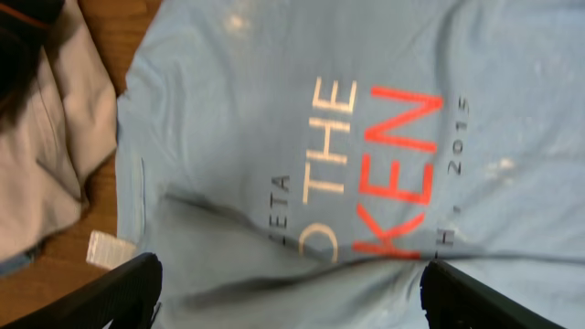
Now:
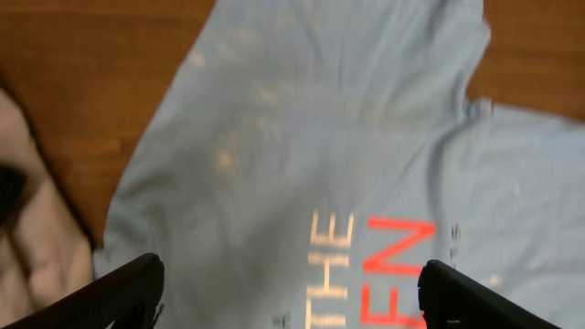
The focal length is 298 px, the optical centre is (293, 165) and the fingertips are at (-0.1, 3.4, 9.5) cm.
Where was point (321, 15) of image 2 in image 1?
out of view
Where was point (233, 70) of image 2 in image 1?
out of view
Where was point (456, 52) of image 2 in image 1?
out of view
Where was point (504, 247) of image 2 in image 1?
[517, 128]
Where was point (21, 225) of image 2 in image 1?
[60, 59]
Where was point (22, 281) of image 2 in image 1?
[58, 98]
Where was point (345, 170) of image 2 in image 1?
[350, 39]
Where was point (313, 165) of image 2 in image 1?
[318, 33]
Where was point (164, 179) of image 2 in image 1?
[181, 38]
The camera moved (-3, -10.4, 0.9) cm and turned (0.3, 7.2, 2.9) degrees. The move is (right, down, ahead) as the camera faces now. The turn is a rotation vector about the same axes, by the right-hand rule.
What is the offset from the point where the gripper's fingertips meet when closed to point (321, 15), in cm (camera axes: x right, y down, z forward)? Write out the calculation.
Match in image 1: out of view, so can't triangulate
Depth by eye ≈ 22.3 cm
Right of the camera ≈ 2.1 cm
Down from the camera ≈ -11.4 cm
From the fingertips = (right, down, depth) − fingertips = (2.1, -11.4, 22.3) − (-0.1, 3.4, 9.5) = (2.2, -14.8, 12.8) cm
Is that point where the fingertips would close? no
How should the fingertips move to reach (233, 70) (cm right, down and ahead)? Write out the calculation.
Match in image 1: out of view, so can't triangulate
Depth by eye ≈ 21.7 cm
Right of the camera = (x − centre x) × depth / focal length = (233 − 293) × 21.7 / 298 = -4.4 cm
Down from the camera = (y − centre y) × depth / focal length = (70 − 165) × 21.7 / 298 = -6.9 cm
From the fingertips = (right, down, depth) − fingertips = (-4.4, -6.9, 21.7) − (-0.1, 3.4, 9.5) = (-4.3, -10.3, 12.2) cm
Is that point where the fingertips would close? no
